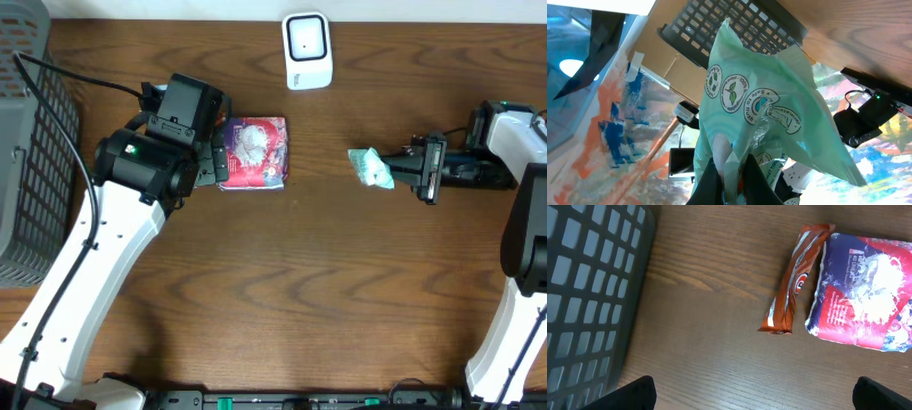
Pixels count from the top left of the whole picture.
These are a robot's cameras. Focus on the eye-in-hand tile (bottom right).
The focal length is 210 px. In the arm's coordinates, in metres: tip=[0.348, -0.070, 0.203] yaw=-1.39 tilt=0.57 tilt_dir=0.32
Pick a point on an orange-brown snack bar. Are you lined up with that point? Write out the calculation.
Orange-brown snack bar: pixel (796, 279)
Spot straight below the gripper: (765, 353)
Offset right in the image ≈ 0.045 m
Offset up in the image ≈ 0.105 m
Image right, in the arm's axes = (cos(yaw), sin(yaw)) = (cos(-1.39), sin(-1.39)) = (0.180, -0.984)
Image up, in the arm's axes = (-sin(yaw), cos(yaw)) = (0.984, 0.180)
Move = offset right × image right + offset up × image up = 0.045 × (0.180, -0.984) + 0.105 × (0.984, 0.180) = (0.111, -0.025) m
Target = tip + move = (0.348, -0.070) + (0.111, -0.025) = (0.459, -0.095) m
Distance to move = √(0.111² + (-0.025)²) = 0.114 m
Lined up (within 0.02 m)? 0.114 ≥ 0.02, so no
